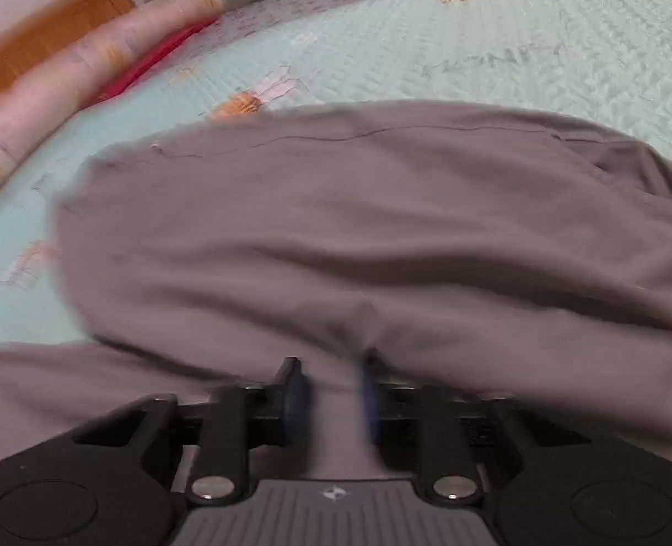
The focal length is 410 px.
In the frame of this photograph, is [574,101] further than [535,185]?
Yes

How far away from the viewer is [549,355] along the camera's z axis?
106 millimetres

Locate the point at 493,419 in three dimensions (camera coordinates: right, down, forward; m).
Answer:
(0.032, 0.030, 0.077)

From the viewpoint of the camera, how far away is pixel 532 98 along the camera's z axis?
9.60 inches

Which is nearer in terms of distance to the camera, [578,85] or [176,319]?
[176,319]

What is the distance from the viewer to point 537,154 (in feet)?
0.57

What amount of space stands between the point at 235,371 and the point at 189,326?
0.116 ft

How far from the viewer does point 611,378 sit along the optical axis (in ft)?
0.30

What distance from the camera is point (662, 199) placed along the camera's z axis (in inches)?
4.87

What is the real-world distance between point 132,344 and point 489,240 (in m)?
0.15

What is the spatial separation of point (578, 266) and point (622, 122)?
14.8 cm

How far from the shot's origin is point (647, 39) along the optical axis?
0.23 meters

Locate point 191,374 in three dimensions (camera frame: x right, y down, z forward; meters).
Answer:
(-0.056, 0.039, 0.149)

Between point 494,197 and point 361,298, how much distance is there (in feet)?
0.26

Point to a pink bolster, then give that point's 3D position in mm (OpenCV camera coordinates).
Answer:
(59,69), at (-921, -675, 1006)

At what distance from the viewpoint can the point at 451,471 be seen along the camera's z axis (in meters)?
0.06

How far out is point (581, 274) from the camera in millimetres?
112

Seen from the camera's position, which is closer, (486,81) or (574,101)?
(574,101)
